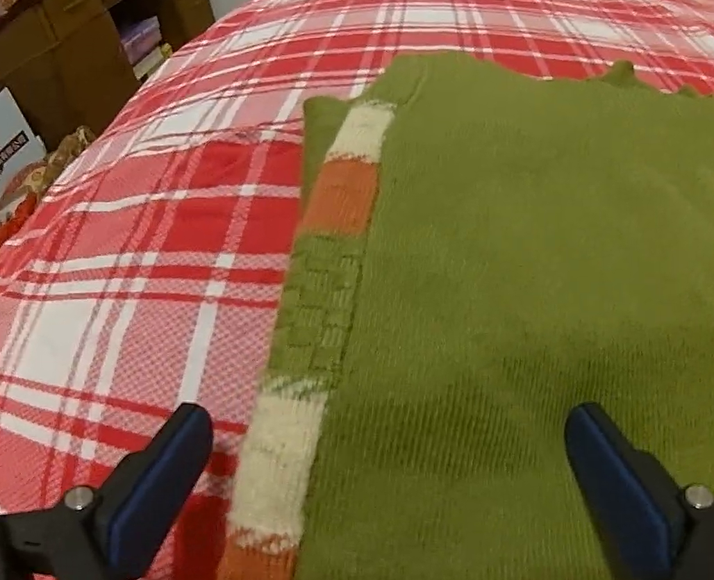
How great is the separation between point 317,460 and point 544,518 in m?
0.06

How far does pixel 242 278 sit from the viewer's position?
15.3 centimetres

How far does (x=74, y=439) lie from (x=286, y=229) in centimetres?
11.6

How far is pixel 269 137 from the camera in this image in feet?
0.69

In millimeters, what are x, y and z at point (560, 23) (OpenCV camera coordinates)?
(186, -249, 304)

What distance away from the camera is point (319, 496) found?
9.0 cm

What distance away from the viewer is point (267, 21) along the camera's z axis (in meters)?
0.38

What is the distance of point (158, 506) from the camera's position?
7.4 centimetres

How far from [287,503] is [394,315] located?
0.184ft

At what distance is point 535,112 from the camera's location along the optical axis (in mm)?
167

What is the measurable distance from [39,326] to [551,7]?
50.7cm

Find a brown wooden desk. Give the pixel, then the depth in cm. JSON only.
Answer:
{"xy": [77, 19], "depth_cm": 95.5}

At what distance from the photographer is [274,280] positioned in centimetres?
15.1

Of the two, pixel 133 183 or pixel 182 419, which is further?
pixel 133 183

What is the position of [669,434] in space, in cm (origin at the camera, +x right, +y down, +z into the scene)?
(8.4, 4.0, 8.6)

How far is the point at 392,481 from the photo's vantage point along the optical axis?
0.09 m

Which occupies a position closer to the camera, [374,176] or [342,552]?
[342,552]

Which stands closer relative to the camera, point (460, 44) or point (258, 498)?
point (258, 498)

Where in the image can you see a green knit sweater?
[605,262]
